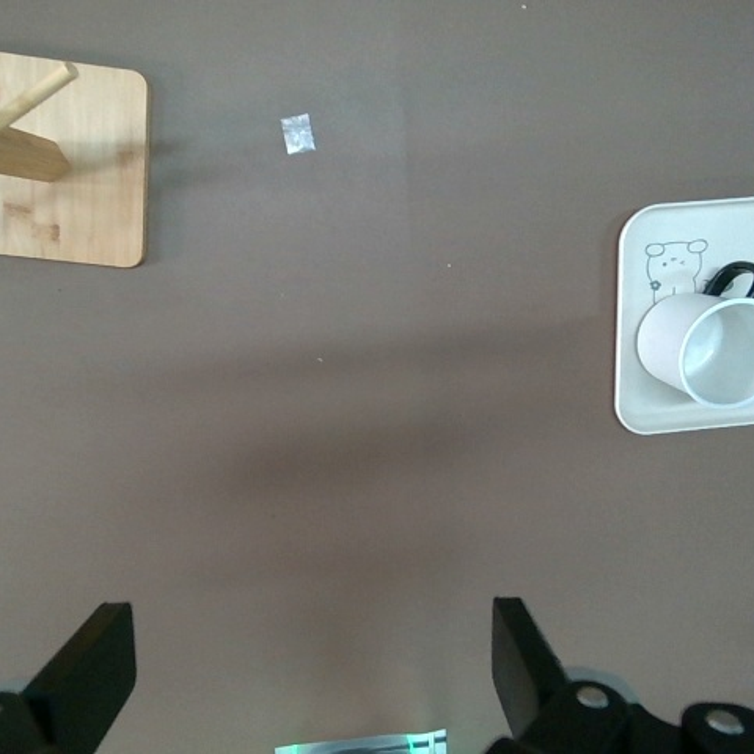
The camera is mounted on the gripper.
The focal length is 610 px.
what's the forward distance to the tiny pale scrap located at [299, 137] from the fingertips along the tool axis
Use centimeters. around 37.7cm
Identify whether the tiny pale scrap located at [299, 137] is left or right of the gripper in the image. left
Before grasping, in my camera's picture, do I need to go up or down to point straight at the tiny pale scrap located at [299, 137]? up
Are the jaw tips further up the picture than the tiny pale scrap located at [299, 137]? no
